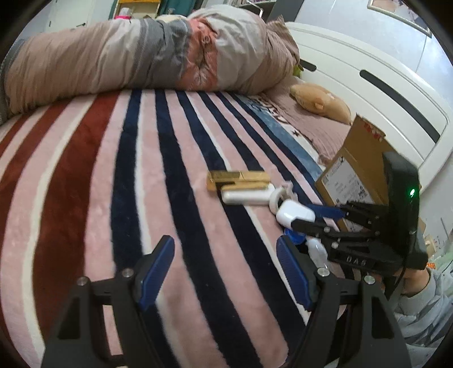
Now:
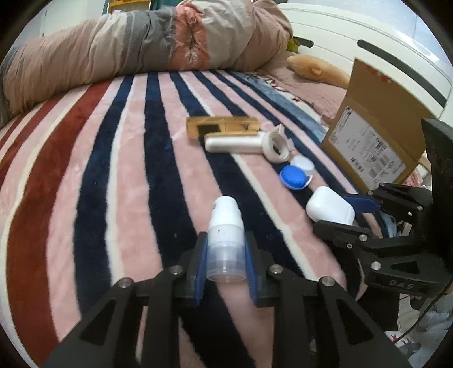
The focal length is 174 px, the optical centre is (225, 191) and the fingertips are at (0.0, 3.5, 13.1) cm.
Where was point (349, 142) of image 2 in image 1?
[337, 186]
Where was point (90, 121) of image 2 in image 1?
[103, 151]
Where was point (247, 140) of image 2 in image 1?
[258, 194]
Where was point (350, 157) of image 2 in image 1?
[336, 198]
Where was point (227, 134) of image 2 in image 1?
[241, 187]
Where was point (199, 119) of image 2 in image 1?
[218, 174]
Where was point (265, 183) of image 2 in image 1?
[271, 236]
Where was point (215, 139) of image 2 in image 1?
[231, 193]
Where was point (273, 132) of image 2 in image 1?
[282, 190]
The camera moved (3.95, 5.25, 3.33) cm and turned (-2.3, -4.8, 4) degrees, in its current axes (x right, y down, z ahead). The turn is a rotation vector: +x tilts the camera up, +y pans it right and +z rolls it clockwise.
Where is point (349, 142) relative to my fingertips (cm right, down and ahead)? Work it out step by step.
Match in image 1: (337, 186)
Lens distortion: too large to triangulate
Estimated depth ≈ 21.4 cm
Right of the camera ≈ 19.3 cm
Down from the camera ≈ -7.7 cm
From the fingertips = (right, down, depth) - fingertips = (19.3, -7.7, 21.4) - (0.0, 3.5, 13.1) = (19.3, -11.2, 8.3) cm
Would closing now pinch that exact spot? no
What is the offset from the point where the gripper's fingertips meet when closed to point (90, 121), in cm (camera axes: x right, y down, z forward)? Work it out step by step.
Match in image 1: (103, 151)
Lens distortion: too large to triangulate
Estimated depth ≈ 19.6 cm
Right of the camera ≈ -21.4 cm
Down from the camera ≈ -11.1 cm
From the fingertips = (right, down, depth) - fingertips = (-21.4, -11.1, 19.6) - (0.0, 3.5, 13.1) = (-21.4, -14.6, 6.5) cm
Would closing now pinch that exact spot? no
